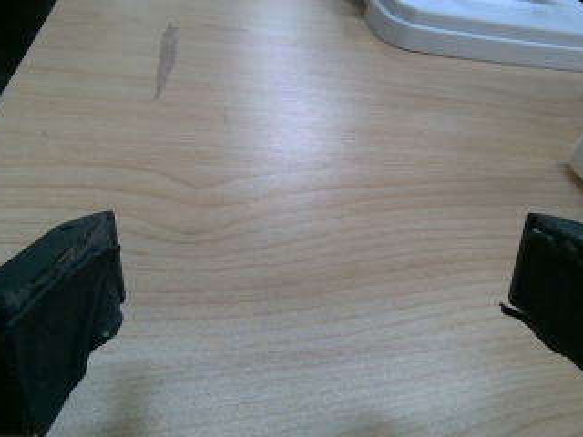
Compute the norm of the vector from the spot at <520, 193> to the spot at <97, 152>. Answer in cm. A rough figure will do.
20 centimetres
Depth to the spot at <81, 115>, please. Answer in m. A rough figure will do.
0.18 metres
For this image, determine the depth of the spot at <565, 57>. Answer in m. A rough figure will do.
0.33 metres
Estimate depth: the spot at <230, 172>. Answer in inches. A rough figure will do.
7 inches
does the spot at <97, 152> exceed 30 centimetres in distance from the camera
no
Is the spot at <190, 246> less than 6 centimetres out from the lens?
no
